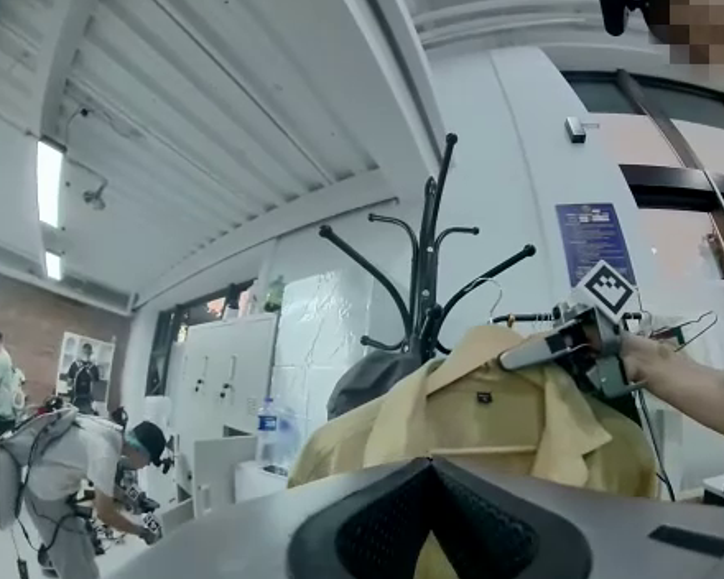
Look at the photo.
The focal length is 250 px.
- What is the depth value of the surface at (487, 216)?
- Seen from the camera, the surface at (487, 216) lies at a depth of 117.5 cm.
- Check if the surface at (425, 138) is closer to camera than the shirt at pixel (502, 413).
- Nope
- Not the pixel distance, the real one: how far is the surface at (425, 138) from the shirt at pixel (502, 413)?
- The distance of the surface at (425, 138) from the shirt at pixel (502, 413) is about 143.7 cm.
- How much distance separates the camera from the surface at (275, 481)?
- The z-distance from the camera to the surface at (275, 481) is 58.6 cm.
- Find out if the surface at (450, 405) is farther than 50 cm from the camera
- Nope
